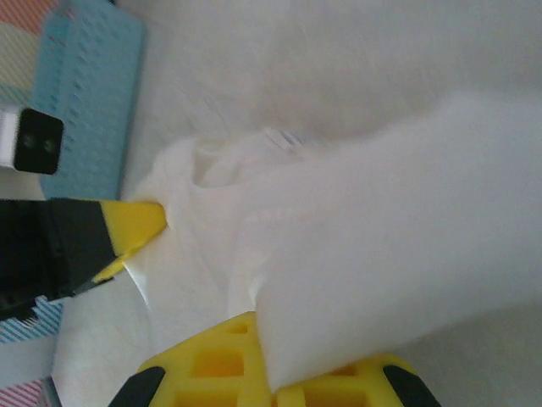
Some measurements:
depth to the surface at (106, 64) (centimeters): 39.5
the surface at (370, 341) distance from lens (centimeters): 7.0
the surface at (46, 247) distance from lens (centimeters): 20.3
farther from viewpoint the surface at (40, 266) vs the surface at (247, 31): surface at (247, 31)
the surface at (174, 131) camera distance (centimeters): 35.3
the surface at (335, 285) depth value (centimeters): 7.7
